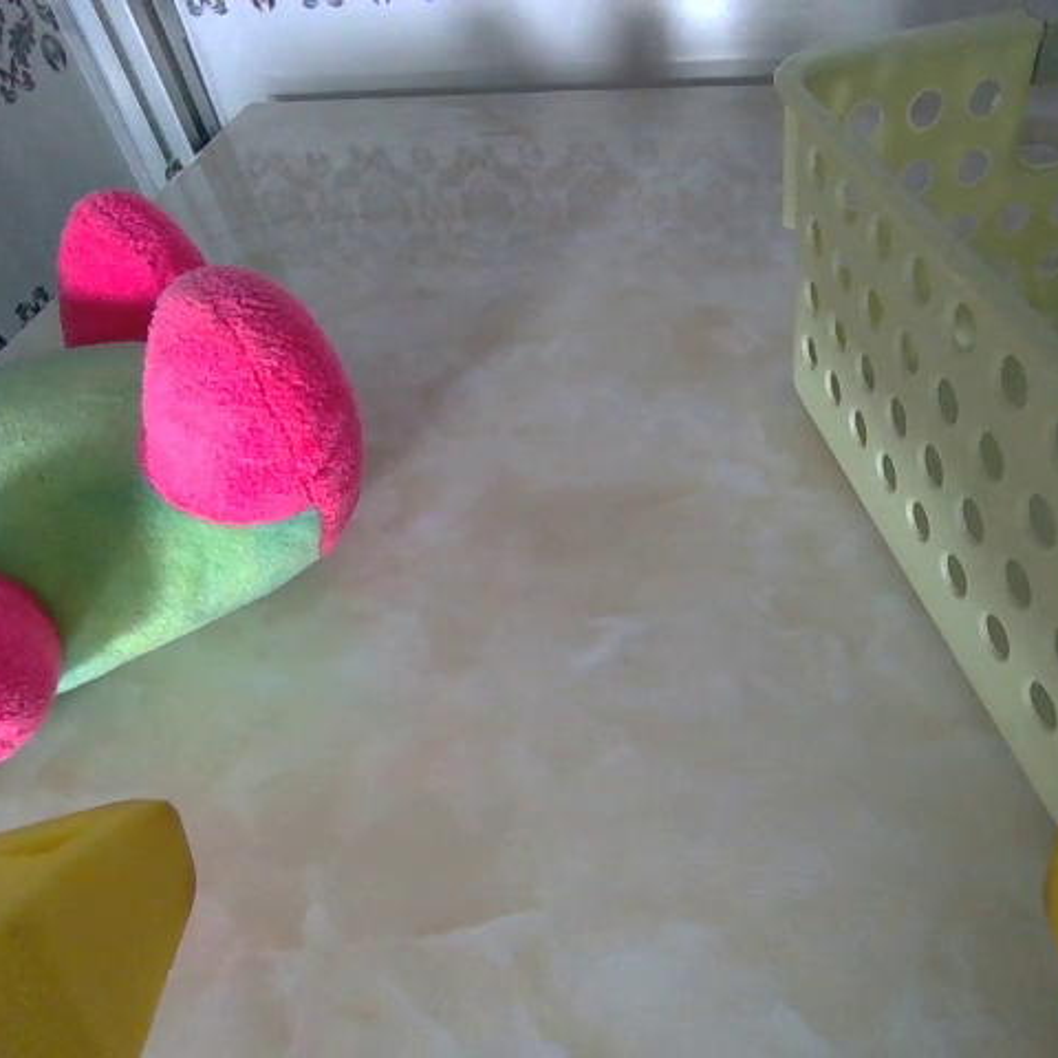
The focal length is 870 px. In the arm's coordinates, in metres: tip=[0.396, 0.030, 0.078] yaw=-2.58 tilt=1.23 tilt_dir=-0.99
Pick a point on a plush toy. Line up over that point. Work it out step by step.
Plush toy: pixel (122, 486)
Spot straight below the gripper: (636, 1023)
Offset right in the picture ≈ -0.090 m
Offset up in the picture ≈ 0.073 m
Picture right, in the arm's axes = (cos(yaw), sin(yaw)) = (cos(-2.58), sin(-2.58)) = (-0.846, -0.533)
Picture up, in the arm's axes = (-sin(yaw), cos(yaw)) = (0.533, -0.846)
Move = offset right × picture right + offset up × picture up = -0.090 × (-0.846, -0.533) + 0.073 × (0.533, -0.846) = (0.115, -0.014) m
Goal = tip + move = (0.396, 0.030) + (0.115, -0.014) = (0.511, 0.016) m
Length of the move = √(0.115² + (-0.014)²) = 0.116 m
Lined up already (within 0.02 m)? 0.116 ≥ 0.02, so no
